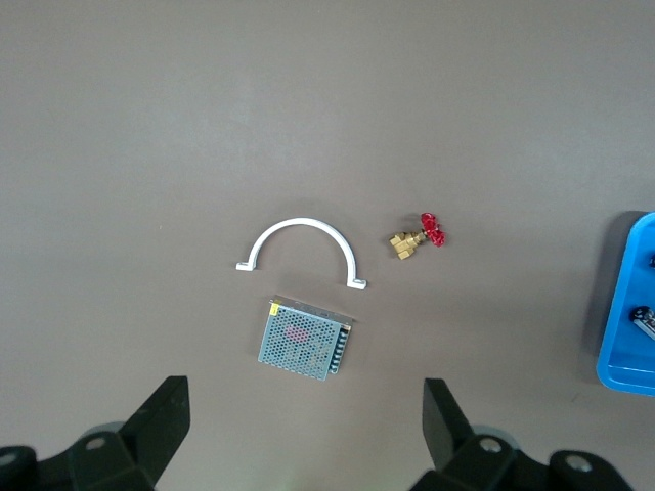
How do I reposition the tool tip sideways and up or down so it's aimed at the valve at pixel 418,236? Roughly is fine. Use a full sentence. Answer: The alignment correction needed for the valve at pixel 418,236 in the gripper's frame is 14 cm to the right and 5 cm up.
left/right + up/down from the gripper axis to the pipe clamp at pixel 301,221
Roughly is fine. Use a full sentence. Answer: The sideways and vertical offset from the gripper's axis to the pipe clamp at pixel 301,221 is 3 cm to the left and 7 cm up.
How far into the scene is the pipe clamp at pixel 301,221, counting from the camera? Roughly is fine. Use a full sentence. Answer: The pipe clamp at pixel 301,221 has a depth from the camera of 59 cm.
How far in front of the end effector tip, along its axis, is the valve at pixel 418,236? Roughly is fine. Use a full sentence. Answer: In the gripper's forward direction, the gap from the tips to the valve at pixel 418,236 measures 41 cm.
